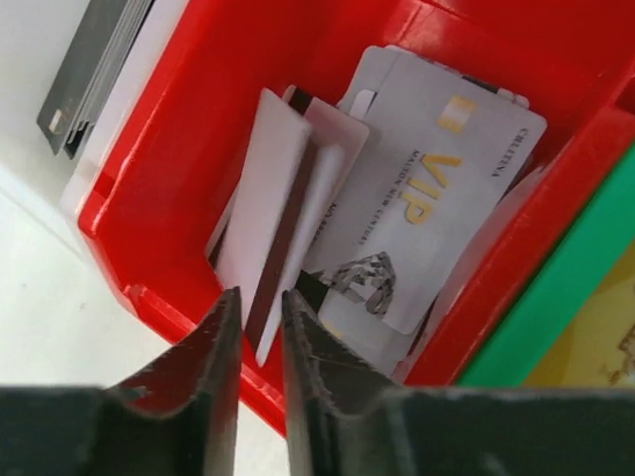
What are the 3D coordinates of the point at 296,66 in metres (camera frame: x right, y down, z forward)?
(-0.009, -0.067, 0.197)

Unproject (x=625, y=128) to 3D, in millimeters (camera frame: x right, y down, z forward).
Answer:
(65, -23, 113)

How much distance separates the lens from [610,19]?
137 mm

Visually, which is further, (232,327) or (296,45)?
(296,45)

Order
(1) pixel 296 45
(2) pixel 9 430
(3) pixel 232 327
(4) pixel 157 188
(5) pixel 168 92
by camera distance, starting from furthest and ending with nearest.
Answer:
(1) pixel 296 45 → (4) pixel 157 188 → (5) pixel 168 92 → (3) pixel 232 327 → (2) pixel 9 430

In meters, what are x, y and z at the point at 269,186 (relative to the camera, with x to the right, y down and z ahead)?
(-0.016, -0.017, 0.169)

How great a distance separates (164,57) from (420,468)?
143 mm

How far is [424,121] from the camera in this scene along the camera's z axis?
174mm

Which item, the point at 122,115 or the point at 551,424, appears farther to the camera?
the point at 122,115

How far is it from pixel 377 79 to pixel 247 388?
11.8 centimetres

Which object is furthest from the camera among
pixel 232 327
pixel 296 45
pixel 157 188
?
pixel 296 45

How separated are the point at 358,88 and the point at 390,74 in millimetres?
12

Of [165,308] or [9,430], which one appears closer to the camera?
[9,430]

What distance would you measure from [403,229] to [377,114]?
41mm

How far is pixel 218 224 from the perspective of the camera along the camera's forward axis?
0.206 meters

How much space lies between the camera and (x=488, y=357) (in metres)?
0.121

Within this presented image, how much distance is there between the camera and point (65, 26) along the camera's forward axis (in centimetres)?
23.3

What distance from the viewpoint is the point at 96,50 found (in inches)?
8.58

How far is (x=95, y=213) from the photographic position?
153 millimetres

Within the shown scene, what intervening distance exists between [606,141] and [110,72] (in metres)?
0.187

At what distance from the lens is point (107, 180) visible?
15.2 cm

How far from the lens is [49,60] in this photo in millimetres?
236

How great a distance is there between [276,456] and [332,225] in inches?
4.25
